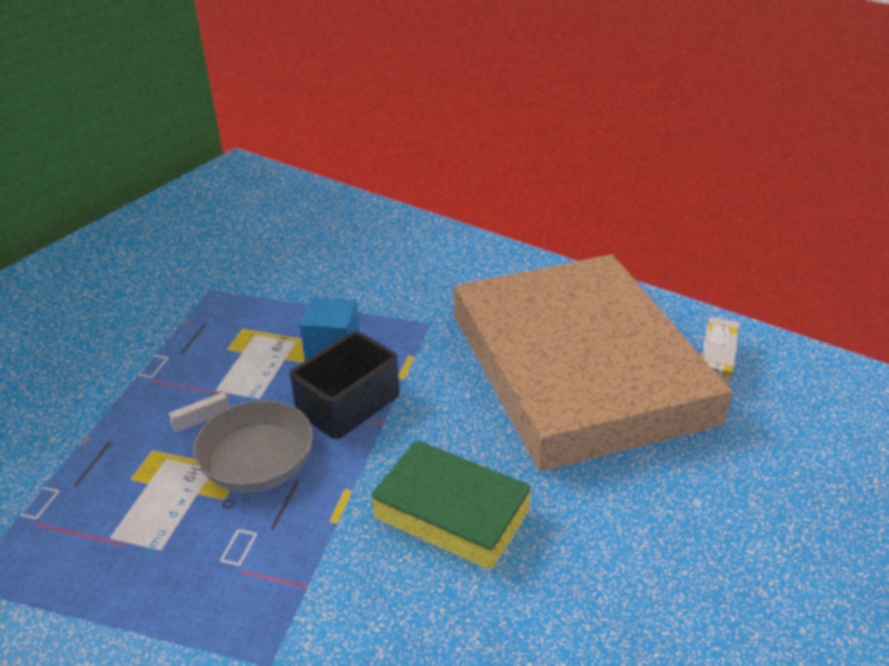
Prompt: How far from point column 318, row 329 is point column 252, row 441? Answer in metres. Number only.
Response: 0.130

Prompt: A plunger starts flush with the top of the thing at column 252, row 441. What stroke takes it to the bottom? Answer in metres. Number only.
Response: 0.021

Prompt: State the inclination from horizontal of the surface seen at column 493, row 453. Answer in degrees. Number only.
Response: 0

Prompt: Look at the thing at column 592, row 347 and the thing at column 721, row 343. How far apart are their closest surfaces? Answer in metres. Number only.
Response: 0.005

